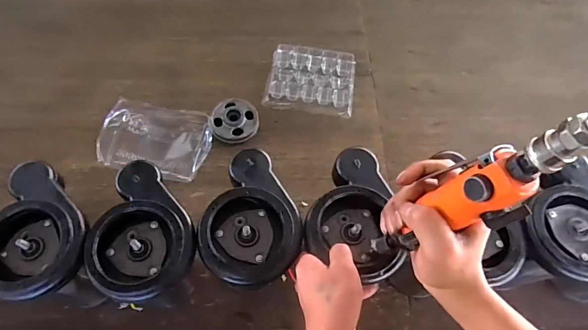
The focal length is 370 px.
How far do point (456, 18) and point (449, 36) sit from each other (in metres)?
0.061

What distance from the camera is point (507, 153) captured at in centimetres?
27.1

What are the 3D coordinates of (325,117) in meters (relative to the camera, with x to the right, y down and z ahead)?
(0.058, -0.091, 0.738)

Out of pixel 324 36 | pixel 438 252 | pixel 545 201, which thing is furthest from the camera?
pixel 324 36

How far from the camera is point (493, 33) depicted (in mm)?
875

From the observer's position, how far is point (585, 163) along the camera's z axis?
0.510 meters

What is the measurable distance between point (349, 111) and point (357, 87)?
0.075 m

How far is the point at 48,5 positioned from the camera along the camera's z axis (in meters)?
1.042

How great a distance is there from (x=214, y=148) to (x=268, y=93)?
0.156m

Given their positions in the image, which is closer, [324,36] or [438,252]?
[438,252]

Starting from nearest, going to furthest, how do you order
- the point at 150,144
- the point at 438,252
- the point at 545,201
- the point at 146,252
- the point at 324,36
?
1. the point at 438,252
2. the point at 146,252
3. the point at 545,201
4. the point at 150,144
5. the point at 324,36

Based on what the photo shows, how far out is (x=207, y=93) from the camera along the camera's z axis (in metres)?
0.809

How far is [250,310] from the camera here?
566 mm

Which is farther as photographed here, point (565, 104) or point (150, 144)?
point (565, 104)

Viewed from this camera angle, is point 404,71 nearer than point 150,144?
No

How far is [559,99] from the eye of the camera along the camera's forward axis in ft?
2.537

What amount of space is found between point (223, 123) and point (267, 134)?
0.087m

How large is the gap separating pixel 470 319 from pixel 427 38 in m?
0.698

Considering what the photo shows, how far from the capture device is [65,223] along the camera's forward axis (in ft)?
1.371

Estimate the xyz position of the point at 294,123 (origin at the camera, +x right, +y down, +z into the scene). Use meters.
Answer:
(0.000, -0.080, 0.734)

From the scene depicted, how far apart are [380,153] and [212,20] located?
504 mm

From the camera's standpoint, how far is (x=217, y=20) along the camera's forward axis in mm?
893

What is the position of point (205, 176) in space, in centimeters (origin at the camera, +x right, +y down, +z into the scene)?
(-16.0, 2.2, 66.7)
